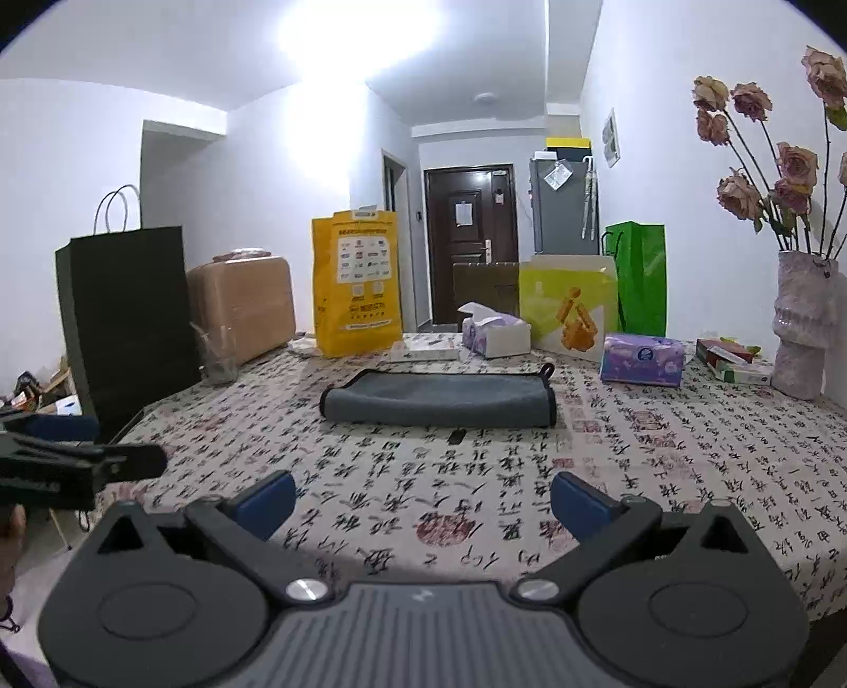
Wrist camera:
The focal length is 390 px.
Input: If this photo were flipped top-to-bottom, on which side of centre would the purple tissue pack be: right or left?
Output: right
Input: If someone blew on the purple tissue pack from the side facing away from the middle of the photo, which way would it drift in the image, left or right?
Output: left
